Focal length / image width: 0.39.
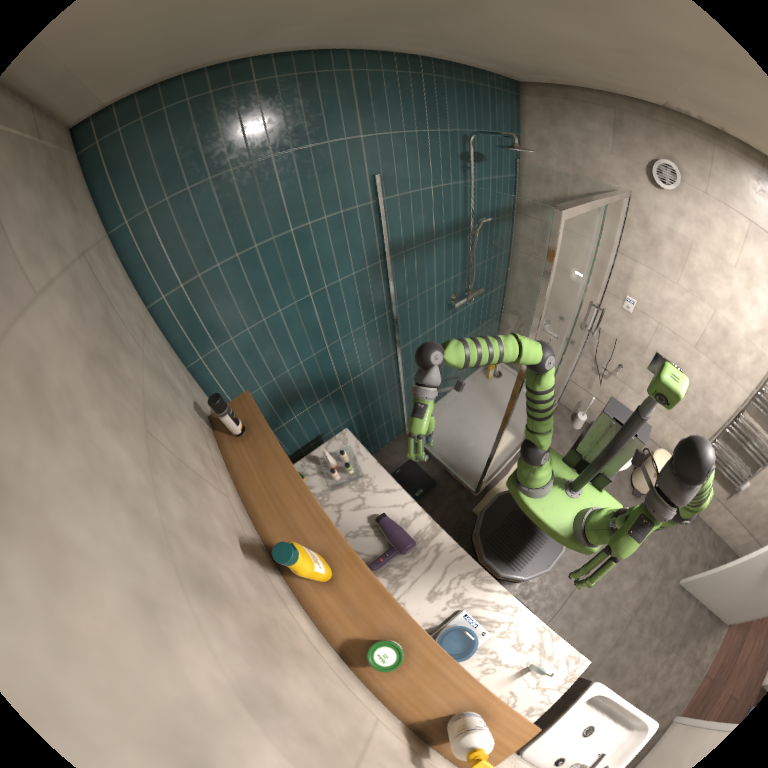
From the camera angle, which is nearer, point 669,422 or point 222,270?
point 222,270

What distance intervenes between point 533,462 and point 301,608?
2.919 ft

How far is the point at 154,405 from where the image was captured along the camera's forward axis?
491mm

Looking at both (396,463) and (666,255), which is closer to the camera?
(666,255)

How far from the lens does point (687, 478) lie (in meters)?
0.25

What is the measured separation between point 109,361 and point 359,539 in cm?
108.7

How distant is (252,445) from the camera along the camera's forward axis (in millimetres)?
815

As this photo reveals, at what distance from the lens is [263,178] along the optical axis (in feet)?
2.56

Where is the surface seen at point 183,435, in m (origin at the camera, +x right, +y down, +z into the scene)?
(-0.467, 0.120, 0.576)

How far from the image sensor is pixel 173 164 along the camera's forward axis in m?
0.56

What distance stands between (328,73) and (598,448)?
5.692 feet

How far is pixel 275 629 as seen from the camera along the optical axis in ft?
1.11

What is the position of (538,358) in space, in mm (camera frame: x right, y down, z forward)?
(440, -73, 765)

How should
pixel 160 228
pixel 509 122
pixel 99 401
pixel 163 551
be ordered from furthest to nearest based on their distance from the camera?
pixel 509 122, pixel 160 228, pixel 99 401, pixel 163 551

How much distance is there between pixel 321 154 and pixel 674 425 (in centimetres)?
273.2

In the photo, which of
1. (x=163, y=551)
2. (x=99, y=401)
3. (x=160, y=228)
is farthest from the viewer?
(x=160, y=228)

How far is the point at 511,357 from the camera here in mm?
745

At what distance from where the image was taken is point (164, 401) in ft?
1.85

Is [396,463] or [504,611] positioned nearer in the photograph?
[504,611]

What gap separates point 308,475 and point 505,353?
104.7cm

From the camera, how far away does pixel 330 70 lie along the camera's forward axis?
61.9cm

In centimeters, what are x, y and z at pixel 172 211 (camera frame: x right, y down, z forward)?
(-66.2, -54.0, 65.1)

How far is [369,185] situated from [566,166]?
1.32 metres
